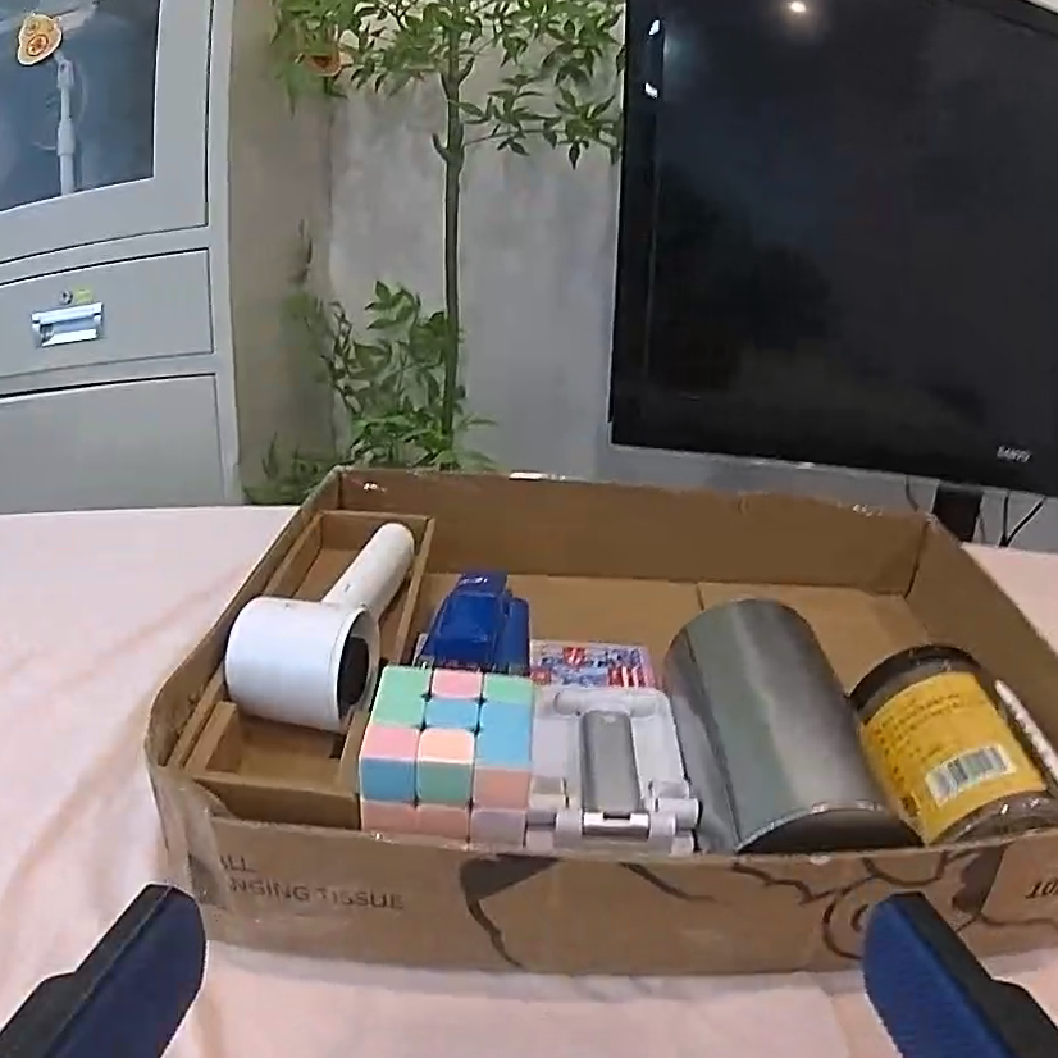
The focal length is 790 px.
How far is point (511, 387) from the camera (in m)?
1.115
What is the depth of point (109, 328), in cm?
72.3
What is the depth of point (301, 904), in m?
0.261
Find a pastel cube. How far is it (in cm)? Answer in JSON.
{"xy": [443, 752], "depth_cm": 25.4}
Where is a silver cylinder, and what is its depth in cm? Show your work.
Location: (764, 717)
Edge pixels: (684, 755), (853, 716)
Size in the image = √((853 − 684)² + (755 − 716)²) = 173 px
Physical size ≈ 7.2 cm
Depth = focal length × physical size ÷ size in the image = 790 × 7.2 ÷ 173 = 32.9 cm
